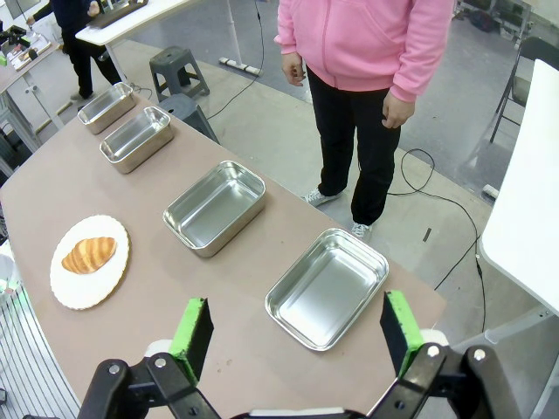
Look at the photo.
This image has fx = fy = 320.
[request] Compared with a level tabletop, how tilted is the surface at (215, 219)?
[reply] 1 degree
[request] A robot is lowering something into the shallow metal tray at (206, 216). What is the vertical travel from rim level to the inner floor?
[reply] 5.0 cm
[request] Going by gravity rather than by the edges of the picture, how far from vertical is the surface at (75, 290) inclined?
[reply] 84 degrees
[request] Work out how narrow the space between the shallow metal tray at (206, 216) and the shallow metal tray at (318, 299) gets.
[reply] 12.4 cm
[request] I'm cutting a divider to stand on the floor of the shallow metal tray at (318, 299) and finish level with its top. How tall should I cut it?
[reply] 5.1 cm
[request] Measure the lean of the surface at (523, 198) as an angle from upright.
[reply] 89 degrees
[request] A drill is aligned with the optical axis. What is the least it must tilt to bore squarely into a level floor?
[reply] 34 degrees
